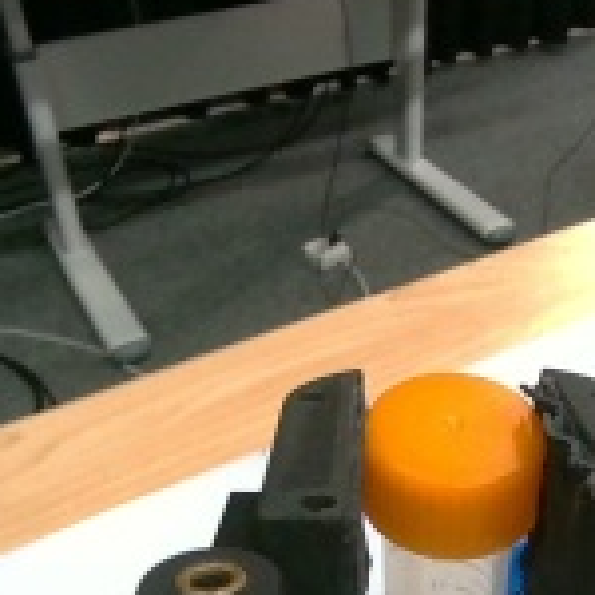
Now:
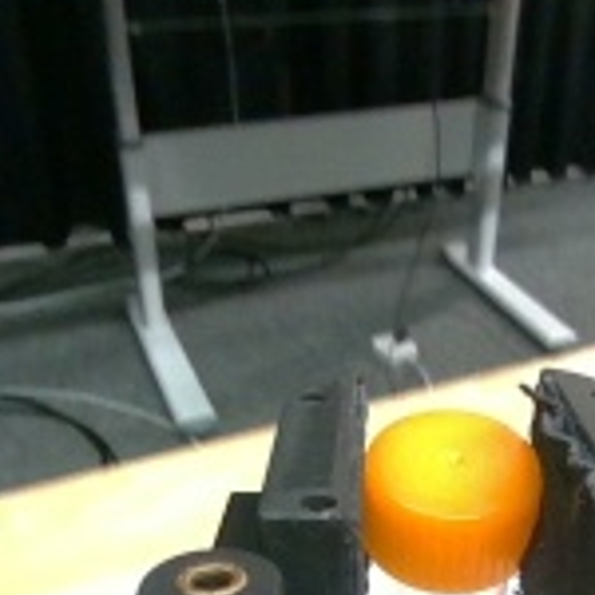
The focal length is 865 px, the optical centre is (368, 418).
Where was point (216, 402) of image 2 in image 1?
[148, 324]
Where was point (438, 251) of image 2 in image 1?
[365, 146]
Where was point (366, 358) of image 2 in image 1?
[299, 265]
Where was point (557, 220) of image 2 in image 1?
[485, 101]
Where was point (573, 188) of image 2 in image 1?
[499, 65]
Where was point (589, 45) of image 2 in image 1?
out of view
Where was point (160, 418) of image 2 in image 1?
[91, 345]
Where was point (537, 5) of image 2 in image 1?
out of view
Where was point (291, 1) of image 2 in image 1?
out of view
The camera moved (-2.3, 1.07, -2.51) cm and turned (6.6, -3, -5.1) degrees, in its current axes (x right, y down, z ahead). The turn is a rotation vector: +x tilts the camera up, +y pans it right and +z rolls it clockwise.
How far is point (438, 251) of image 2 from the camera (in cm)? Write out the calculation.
In image 1: (365, 146)
Lens distortion: small
Corrected for the turn = (365, 146) rotated by (-6.6, 3, 5.1) degrees = (429, 254)
Parallax in x = 429 − 438 = -9 px, too small to triangulate
Estimated depth ≈ 211.5 cm
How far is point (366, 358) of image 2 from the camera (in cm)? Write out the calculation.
In image 1: (299, 265)
Lens distortion: small
Corrected for the turn = (299, 265) rotated by (-6.6, 3, 5.1) degrees = (354, 363)
Parallax in x = 354 − 366 = -12 px
Pixels from centre = 354 − 368 = -14 px
Depth = (focal length × move right − pixels from centre × move ahead) ÷ parallax = (865 × (-2.3) − (-14) × (-2.51)) ÷ (-12) = (-1989.5 − 35.14) ÷ (-12) = -2024.64 ÷ (-12) = 168.7 cm
